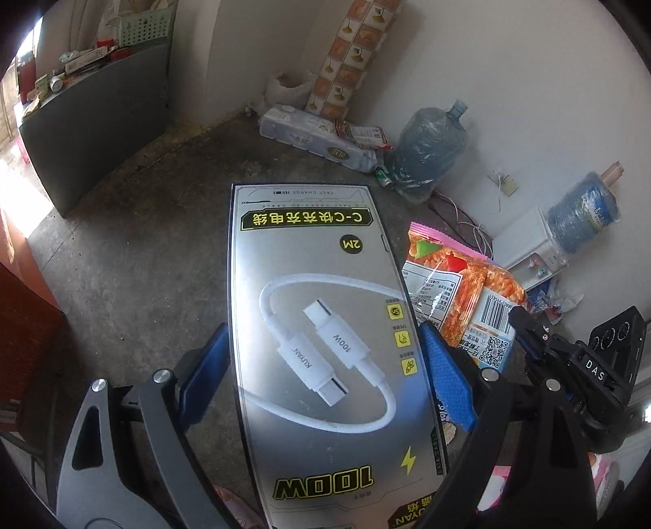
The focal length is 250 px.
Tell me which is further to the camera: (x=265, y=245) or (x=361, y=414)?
(x=265, y=245)

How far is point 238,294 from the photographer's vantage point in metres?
0.103

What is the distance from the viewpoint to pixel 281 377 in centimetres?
8.8

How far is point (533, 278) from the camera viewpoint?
0.951 m

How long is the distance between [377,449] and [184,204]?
2.594 ft

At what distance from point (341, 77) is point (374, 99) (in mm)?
254

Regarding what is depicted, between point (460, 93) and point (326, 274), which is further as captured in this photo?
point (460, 93)

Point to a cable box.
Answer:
[321,325]

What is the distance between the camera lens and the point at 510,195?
979 mm

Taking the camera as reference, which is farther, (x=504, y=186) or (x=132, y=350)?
(x=504, y=186)

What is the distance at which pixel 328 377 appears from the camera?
90 millimetres

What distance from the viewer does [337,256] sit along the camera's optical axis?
120 millimetres

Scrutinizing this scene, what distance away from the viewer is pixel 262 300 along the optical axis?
4.07 inches

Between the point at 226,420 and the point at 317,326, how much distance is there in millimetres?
544

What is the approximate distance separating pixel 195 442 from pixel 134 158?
94.2 centimetres

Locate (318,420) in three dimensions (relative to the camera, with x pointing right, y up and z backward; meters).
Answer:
(-0.004, -0.061, -0.081)

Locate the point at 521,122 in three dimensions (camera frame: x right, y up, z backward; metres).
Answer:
(0.853, 0.603, -0.728)

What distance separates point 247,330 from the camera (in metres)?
0.096

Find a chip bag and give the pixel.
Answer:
(459,285)
